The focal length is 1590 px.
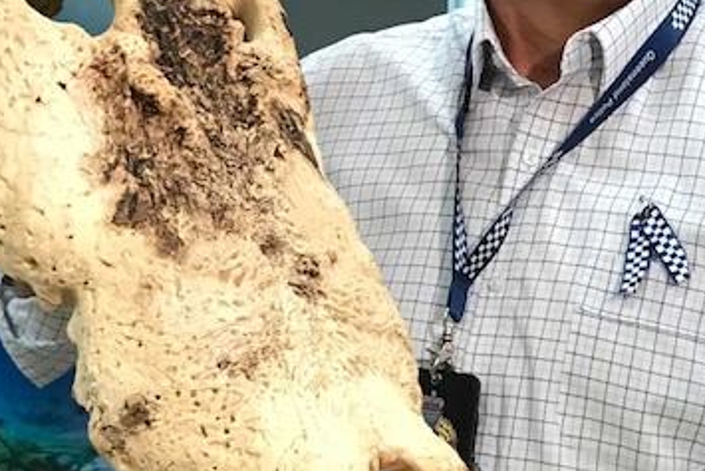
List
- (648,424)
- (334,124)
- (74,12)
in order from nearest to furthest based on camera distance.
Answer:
(648,424)
(334,124)
(74,12)

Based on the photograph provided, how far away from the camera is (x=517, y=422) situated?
5.33 ft

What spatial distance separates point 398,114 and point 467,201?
170 millimetres

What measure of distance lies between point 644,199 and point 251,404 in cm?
62

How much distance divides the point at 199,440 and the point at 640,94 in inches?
29.9

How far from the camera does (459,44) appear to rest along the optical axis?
191 centimetres

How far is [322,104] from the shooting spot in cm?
195

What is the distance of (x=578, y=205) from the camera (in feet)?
5.43

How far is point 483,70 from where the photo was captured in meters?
1.81

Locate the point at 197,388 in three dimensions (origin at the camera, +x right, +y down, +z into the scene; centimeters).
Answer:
(-11, 11, 117)

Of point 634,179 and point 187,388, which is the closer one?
point 187,388

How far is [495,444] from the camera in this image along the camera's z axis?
64.4 inches

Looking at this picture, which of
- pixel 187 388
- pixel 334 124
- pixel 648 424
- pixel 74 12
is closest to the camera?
pixel 187 388

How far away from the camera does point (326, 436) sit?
1137 mm

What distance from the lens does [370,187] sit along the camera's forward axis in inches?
71.6

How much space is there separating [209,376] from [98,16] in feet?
4.33

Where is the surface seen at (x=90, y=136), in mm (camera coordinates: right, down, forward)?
(-204, -78, 1257)

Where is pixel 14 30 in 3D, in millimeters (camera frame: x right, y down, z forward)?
(-270, -164, 1291)

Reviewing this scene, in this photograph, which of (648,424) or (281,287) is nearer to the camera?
(281,287)

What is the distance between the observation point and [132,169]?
1256 mm

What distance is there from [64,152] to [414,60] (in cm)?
76

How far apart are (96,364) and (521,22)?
0.78 m

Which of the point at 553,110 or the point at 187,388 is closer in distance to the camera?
the point at 187,388
